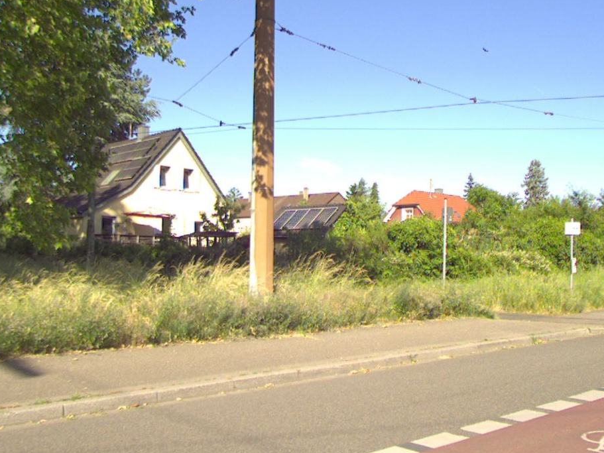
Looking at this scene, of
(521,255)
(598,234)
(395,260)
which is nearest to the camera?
(395,260)

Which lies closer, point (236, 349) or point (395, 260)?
point (236, 349)

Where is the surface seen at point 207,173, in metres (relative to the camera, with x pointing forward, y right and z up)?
(40.84, -5.86, 3.14)

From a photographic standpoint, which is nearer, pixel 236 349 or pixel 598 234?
pixel 236 349

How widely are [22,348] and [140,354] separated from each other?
1.48 metres

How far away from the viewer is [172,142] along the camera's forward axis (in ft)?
129

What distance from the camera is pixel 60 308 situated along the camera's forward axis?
8.74m

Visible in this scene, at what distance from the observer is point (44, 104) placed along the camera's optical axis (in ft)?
34.5

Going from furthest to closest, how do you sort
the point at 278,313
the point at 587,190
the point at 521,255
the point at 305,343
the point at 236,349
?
1. the point at 587,190
2. the point at 521,255
3. the point at 278,313
4. the point at 305,343
5. the point at 236,349

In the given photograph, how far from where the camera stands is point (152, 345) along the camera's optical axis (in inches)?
360

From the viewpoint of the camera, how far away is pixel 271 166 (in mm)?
12728

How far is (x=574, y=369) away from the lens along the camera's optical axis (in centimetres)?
880

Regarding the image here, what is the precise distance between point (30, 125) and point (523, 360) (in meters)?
9.44

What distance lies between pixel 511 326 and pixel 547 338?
76cm

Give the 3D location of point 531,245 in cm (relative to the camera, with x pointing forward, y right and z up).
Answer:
(2808, 965, -81)

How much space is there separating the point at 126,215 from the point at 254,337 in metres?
28.5

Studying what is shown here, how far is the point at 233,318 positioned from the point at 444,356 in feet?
10.8

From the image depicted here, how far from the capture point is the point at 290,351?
9.20m

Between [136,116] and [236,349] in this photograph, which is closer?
[236,349]

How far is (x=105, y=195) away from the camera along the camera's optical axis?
36082 mm

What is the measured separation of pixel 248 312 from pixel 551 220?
21.0 metres

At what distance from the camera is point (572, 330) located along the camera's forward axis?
1290 centimetres

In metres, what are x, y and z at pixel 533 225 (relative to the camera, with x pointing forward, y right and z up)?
(28.44, 9.85, 0.04)
